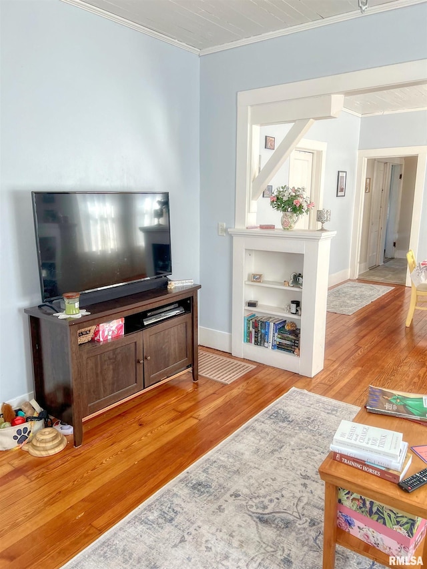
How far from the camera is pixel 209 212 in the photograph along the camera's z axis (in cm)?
396

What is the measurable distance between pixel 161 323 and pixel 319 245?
1331 millimetres

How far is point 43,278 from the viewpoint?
8.13 feet

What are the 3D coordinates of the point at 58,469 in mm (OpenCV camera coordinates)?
(-839, 1003, 2320)

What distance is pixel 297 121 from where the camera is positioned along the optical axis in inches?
130

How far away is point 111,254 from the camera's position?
285 cm

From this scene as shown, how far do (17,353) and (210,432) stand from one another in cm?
132

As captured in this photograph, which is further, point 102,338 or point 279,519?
point 102,338

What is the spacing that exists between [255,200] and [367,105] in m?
3.46

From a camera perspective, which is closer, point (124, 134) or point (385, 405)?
point (385, 405)

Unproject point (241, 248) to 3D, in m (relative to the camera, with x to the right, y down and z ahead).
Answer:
(0.24, -0.31, 3.72)

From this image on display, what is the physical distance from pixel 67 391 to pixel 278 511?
1333 mm

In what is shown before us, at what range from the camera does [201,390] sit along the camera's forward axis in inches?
128

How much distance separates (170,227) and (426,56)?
85.8 inches

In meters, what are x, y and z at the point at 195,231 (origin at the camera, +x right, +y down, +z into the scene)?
(-0.17, -0.49, 4.03)

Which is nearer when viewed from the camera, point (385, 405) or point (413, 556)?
point (413, 556)

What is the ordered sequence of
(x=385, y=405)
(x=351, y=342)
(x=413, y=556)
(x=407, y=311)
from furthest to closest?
(x=407, y=311), (x=351, y=342), (x=385, y=405), (x=413, y=556)

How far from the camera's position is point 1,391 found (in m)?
2.68

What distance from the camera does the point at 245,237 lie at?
366 centimetres

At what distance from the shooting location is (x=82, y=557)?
1.75m

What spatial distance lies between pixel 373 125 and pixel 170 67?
14.8 ft

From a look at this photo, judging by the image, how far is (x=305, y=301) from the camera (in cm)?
340

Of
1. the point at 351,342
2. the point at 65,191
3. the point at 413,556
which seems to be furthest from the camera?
the point at 351,342
